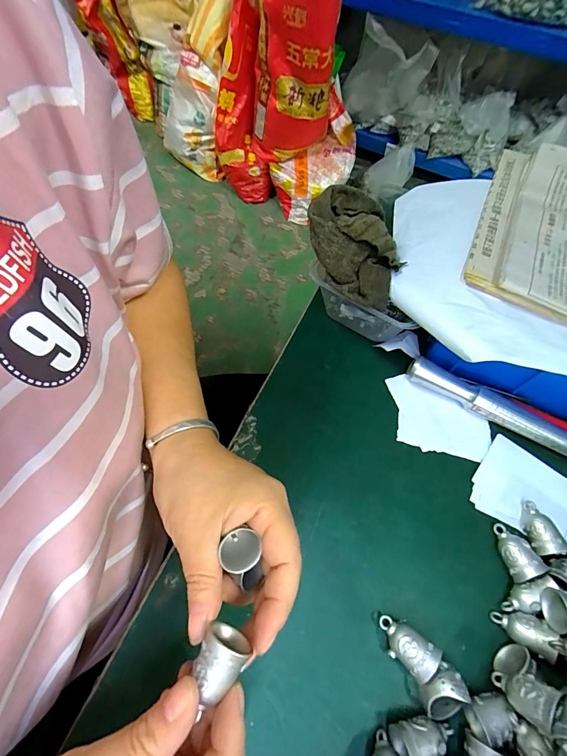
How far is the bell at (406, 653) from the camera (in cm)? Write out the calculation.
Edge pixels: (379, 617), (436, 674)
Real size: about 5.3 cm
Size in pixels = sqrt((436 - 379)^2 + (674 - 617)^2) = 81 px
Focal length: about 360 px
Depth = focal length * real size / size in pixels = 360 * 5.3 / 81 = 23.6 cm
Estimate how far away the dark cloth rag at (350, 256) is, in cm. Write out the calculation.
Edge pixels: (331, 185), (381, 312)
Real size: about 11.5 cm
Size in pixels = sqrt((381 - 331)^2 + (312 - 185)^2) = 136 px
Depth = focal length * real size / size in pixels = 360 * 11.5 / 136 = 30.4 cm
